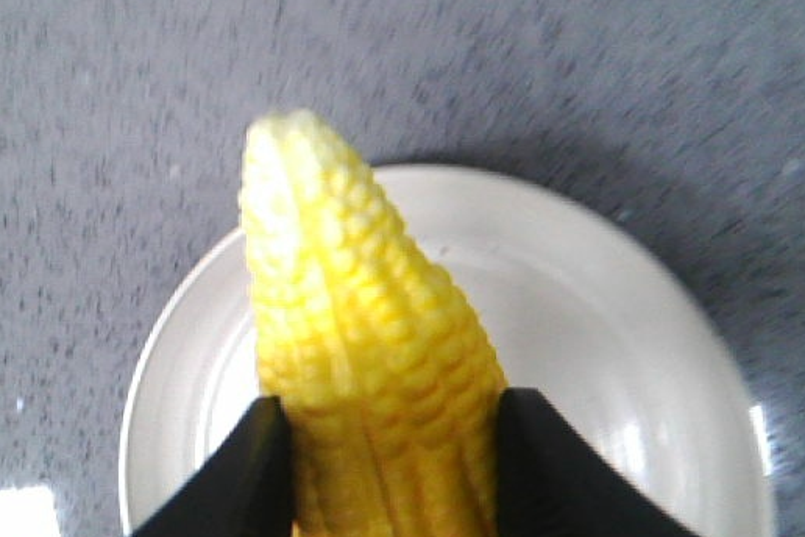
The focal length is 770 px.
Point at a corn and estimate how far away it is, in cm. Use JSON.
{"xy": [375, 353], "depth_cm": 11.3}
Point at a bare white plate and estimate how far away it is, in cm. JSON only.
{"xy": [590, 323], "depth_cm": 23.7}
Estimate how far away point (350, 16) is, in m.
0.27
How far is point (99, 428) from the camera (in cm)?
28.8
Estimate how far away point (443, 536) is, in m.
0.12
